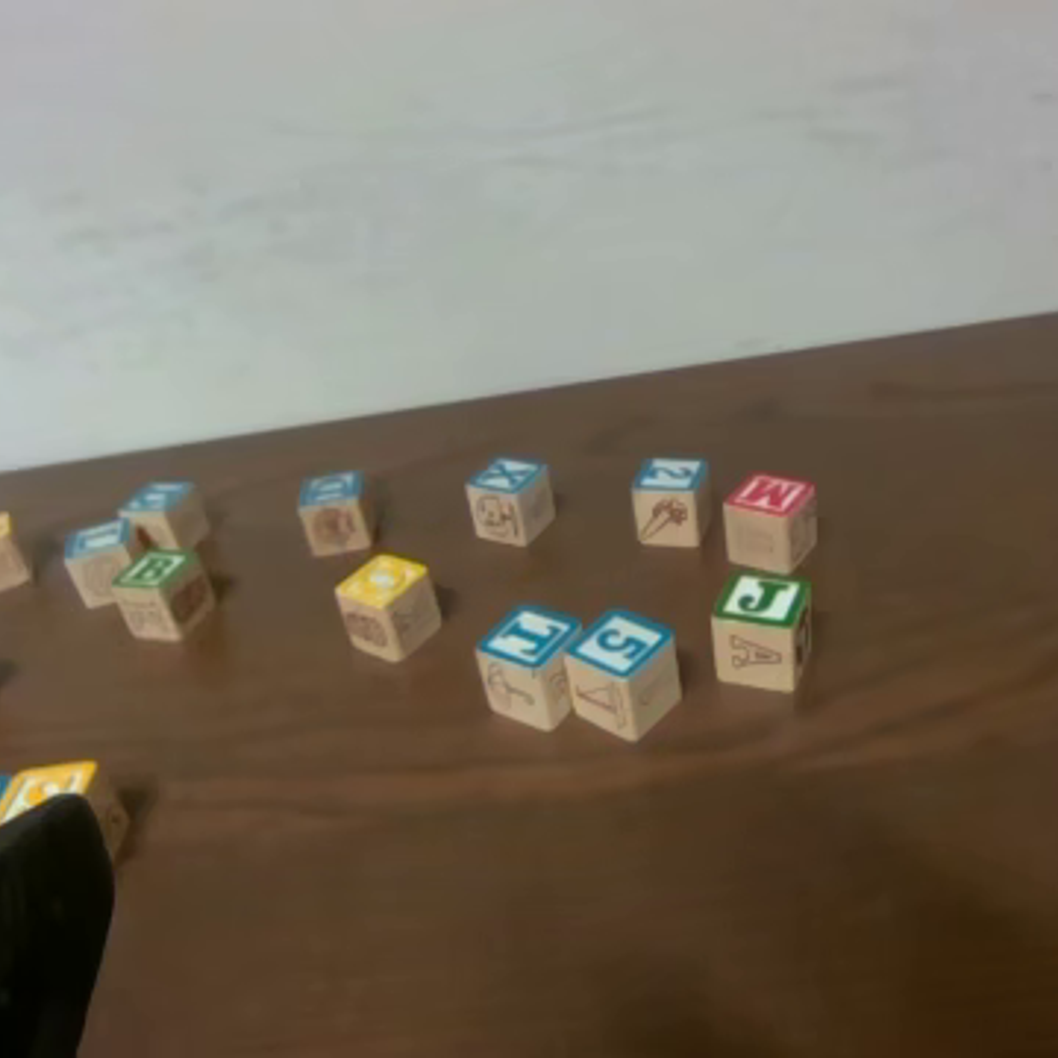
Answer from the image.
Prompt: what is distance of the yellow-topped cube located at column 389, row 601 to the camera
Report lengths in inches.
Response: Estimated at 15.2 inches.

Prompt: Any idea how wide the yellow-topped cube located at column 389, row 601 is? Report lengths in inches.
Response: Around 1.5 inches, I'd say.

